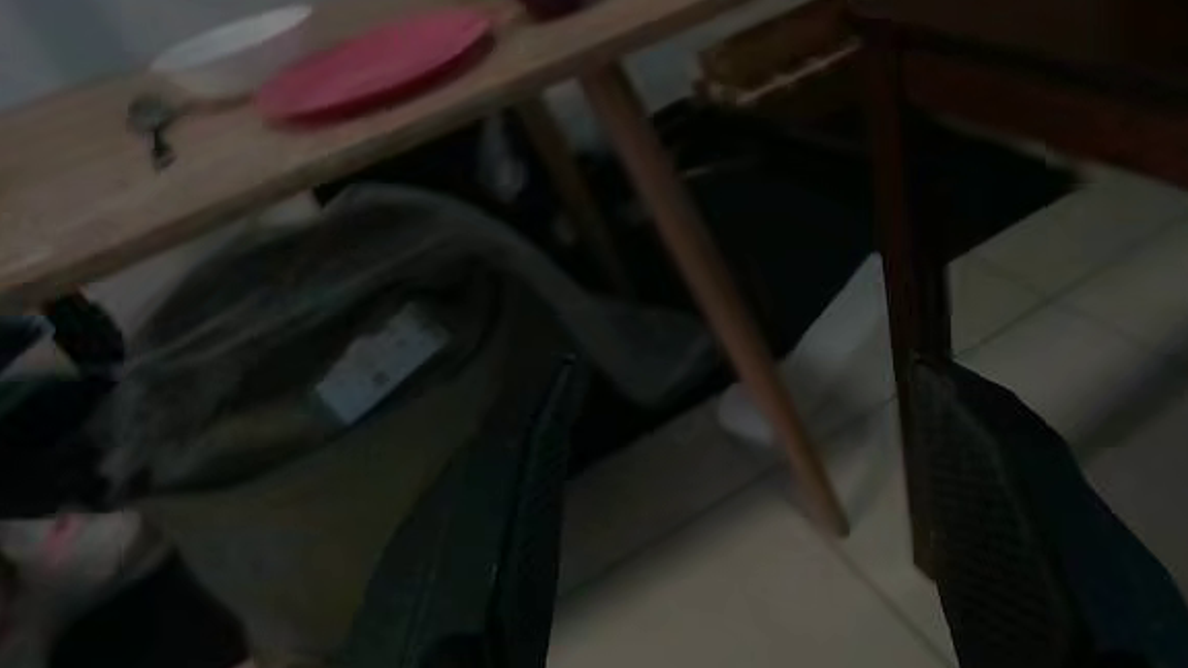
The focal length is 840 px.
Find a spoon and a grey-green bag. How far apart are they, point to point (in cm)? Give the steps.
Spoon: at (151, 120), depth: about 76.1 cm
Grey-green bag: at (341, 386), depth: about 85.2 cm
Offset in the image plane: about 29.3 cm
Depth offset = 85.2 - 76.1 = 9.1 cm
Distance = sqrt(offset in the image plane^2 + depth offset^2) = sqrt(29.3^2 + 9.1^2) = 30.7 cm
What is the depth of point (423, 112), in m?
0.611
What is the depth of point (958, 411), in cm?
9.3
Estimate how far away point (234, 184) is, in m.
0.581
